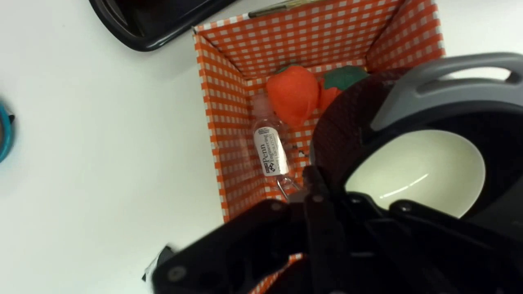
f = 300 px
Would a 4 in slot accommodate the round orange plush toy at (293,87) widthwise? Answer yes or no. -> yes
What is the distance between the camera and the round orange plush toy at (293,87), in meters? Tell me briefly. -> The camera is separated from the round orange plush toy at (293,87) by 0.279 m.
